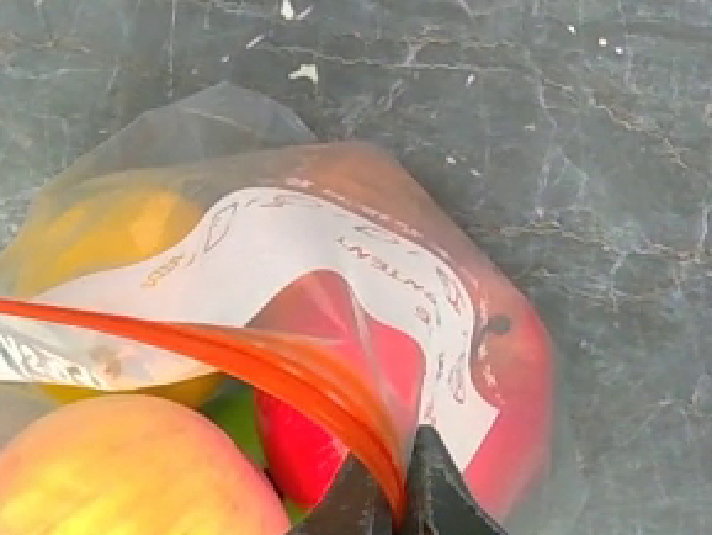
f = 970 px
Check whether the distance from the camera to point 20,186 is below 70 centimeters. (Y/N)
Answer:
Y.
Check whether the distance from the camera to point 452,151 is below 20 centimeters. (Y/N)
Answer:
N.
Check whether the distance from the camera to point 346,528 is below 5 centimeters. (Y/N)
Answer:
N.
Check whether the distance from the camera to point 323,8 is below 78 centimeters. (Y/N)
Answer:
Y.
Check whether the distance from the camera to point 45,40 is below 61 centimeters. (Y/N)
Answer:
Y.
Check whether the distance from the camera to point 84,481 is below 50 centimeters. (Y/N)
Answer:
Y.
